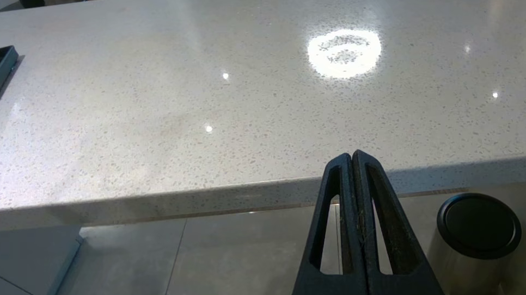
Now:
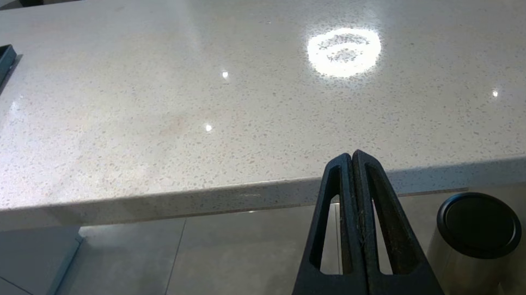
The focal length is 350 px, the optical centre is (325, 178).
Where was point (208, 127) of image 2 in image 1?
[209, 128]
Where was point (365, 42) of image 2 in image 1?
[365, 43]
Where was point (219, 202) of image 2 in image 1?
[220, 202]
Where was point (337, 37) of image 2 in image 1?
[337, 38]
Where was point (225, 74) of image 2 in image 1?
[225, 75]
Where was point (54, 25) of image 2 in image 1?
[55, 26]
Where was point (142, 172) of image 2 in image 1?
[144, 172]
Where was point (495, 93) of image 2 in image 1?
[494, 93]
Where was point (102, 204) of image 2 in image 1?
[103, 203]
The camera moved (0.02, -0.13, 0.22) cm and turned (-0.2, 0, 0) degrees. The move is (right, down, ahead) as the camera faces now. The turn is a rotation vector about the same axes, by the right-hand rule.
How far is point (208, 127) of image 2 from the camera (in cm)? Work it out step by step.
Match in image 1: (209, 128)
Lens distortion: small
Corrected for the turn = (209, 128) rotated by (0.2, 0, 0) degrees = (209, 127)
Disparity in x = 209 - 208 = 1 px, too small to triangulate
Depth by eye ≈ 41.3 cm
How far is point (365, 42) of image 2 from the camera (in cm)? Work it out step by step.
Match in image 1: (365, 43)
Lens distortion: small
Corrected for the turn = (365, 43) rotated by (0.2, 0, 0) degrees = (365, 42)
Disparity in x = 365 - 365 = 0 px, too small to triangulate
Depth by eye ≈ 50.2 cm
